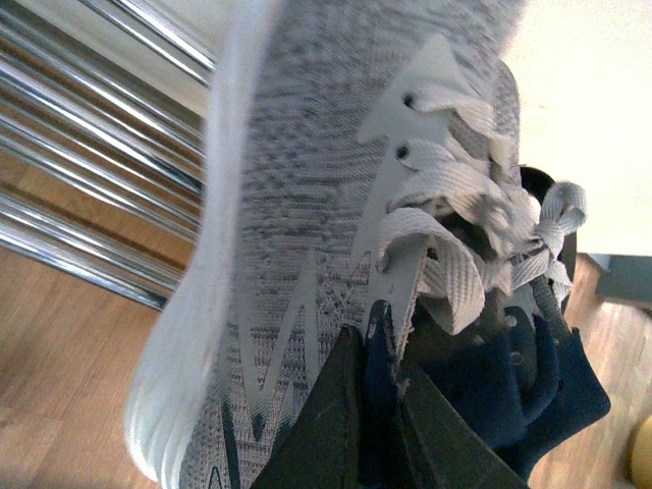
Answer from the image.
Query: Estimate the camera's range to the spot at pixel (434, 423). Round it. Use a full sentence.
Result: The distance from the camera to the spot at pixel (434, 423) is 6 centimeters.
Query: How long would a straight line from the spot at pixel (329, 289) to the spot at pixel (309, 416) be? Round it. Use a full sentence.
Result: The distance of the spot at pixel (329, 289) from the spot at pixel (309, 416) is about 4 centimeters.
Query: Can you tell how far the spot at pixel (18, 434) is from the camera? Round it. Use a full sentence.
Result: The depth of the spot at pixel (18, 434) is 59 centimeters.
Query: Looking at this photo, is the spot at pixel (309, 416) or the spot at pixel (99, 332) farther from where the picture was taken? Use a full sentence.
Result: Comparing the spot at pixel (99, 332) and the spot at pixel (309, 416), the more distant object is the spot at pixel (99, 332).
Query: Say the depth of the spot at pixel (329, 289). Round it. Use a full sentence.
Result: The camera sees the spot at pixel (329, 289) at a depth of 10 centimeters.
Query: Out of the spot at pixel (22, 283) and the spot at pixel (464, 441), which one is the farther away? Use a full sentence.
Result: Comparing the spot at pixel (22, 283) with the spot at pixel (464, 441), the object at greater depth is the spot at pixel (22, 283).
